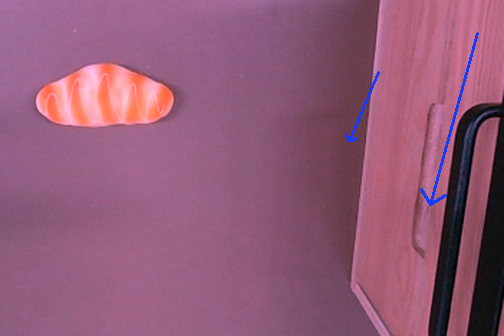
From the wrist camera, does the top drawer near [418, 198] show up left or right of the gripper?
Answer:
right
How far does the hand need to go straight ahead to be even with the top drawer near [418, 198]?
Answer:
about 291 mm
